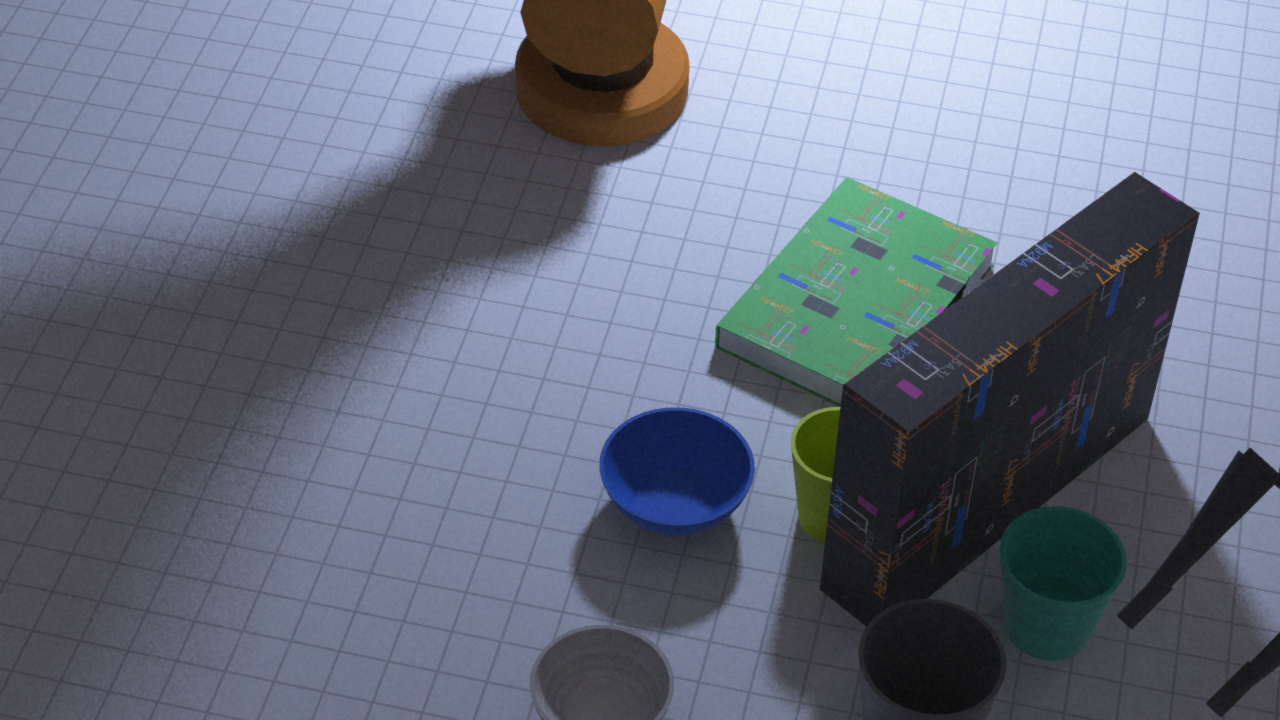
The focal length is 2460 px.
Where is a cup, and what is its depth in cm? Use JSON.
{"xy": [1059, 572], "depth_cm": 165.4}
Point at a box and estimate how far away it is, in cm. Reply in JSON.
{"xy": [1003, 398], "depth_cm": 156.6}
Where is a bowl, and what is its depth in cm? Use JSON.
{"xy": [676, 470], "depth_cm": 173.4}
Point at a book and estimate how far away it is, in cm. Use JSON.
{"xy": [851, 289], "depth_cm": 183.2}
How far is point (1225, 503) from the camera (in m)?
1.45
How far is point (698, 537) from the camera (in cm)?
169.8
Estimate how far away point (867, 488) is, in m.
1.56
